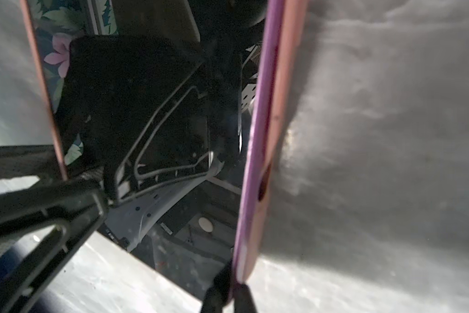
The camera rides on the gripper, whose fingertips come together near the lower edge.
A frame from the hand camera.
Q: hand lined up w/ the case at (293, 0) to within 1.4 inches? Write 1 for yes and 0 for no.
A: 0
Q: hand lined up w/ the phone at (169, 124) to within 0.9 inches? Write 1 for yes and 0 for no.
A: 0
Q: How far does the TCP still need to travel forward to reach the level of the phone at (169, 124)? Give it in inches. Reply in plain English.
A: It's 0.7 inches.
